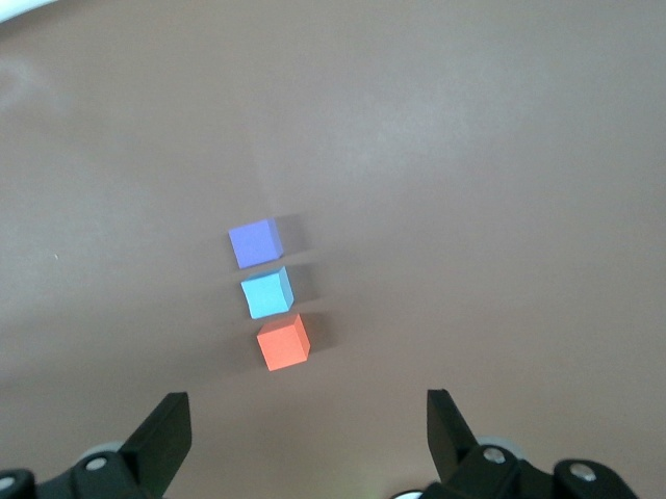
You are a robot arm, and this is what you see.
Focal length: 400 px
[request] Can you confirm whether the blue block at pixel [266, 290] is narrower than 0.1 meters?
[reply] yes
[request] where is the orange block at pixel [283, 338] relative to the blue block at pixel [266, 290] in camera left/right, up/down, forward/back terms? (in meters)
[reply] right by 0.023 meters, down by 0.075 meters and forward by 0.013 meters
